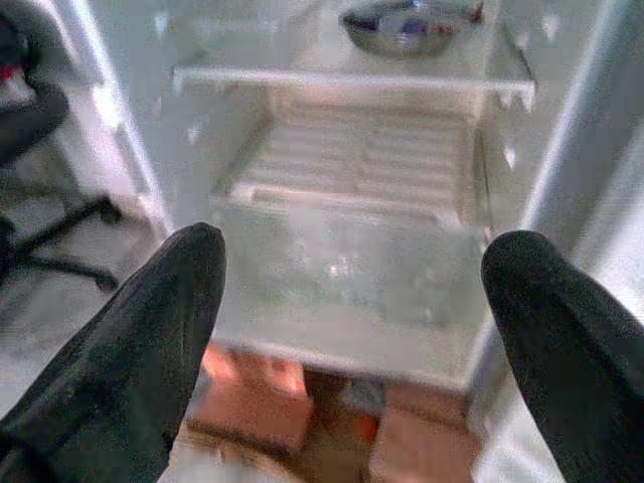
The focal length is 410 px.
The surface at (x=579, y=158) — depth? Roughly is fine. 297 mm
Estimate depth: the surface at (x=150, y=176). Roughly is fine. 445 mm
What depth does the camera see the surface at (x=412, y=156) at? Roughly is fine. 567 mm
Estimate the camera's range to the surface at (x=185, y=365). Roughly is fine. 77 mm
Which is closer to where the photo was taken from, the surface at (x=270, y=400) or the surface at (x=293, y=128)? the surface at (x=293, y=128)
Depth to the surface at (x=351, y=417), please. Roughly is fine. 792 mm
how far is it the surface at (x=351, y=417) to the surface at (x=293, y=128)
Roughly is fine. 554 mm
